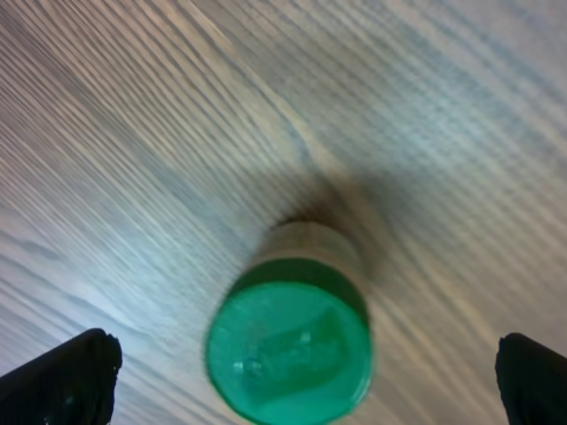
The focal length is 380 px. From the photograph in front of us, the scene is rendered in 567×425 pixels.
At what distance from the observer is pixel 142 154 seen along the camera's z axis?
8.73 inches

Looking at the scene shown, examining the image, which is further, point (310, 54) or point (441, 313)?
point (441, 313)

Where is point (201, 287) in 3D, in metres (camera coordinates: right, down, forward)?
(-0.049, 0.045, 0.237)

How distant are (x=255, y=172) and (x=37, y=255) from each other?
148mm

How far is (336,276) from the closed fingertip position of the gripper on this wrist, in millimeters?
49

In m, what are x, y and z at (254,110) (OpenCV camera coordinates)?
(-0.015, -0.055, 0.207)

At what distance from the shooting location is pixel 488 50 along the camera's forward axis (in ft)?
0.60

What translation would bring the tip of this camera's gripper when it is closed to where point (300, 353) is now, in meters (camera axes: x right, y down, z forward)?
(-0.001, 0.015, 0.039)

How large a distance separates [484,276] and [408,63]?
126 millimetres

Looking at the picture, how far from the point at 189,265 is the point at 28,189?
104 millimetres

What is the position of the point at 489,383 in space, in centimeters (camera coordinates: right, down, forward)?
(12.7, 10.5, 22.6)

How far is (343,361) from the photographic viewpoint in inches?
5.17

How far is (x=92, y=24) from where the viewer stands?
0.21 meters

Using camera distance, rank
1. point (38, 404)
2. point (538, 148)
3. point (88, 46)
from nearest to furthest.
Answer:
1. point (38, 404)
2. point (538, 148)
3. point (88, 46)

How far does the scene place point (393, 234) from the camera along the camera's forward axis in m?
0.21

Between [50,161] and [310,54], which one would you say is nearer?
[310,54]

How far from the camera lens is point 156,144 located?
219mm

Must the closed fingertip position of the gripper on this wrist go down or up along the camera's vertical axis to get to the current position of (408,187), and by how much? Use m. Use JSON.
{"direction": "up", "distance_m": 0.048}

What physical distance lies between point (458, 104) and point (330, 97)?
67 mm

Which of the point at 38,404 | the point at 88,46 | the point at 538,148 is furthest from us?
the point at 88,46

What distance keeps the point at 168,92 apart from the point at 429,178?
0.488 ft

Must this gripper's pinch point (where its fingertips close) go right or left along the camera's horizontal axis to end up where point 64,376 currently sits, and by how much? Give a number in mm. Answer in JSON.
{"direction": "left", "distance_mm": 51}

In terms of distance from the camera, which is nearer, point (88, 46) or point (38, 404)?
point (38, 404)

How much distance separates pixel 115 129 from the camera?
0.22 metres

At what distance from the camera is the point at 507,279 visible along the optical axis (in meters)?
0.21

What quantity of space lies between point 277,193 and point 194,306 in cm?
8.9

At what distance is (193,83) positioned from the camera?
0.683ft
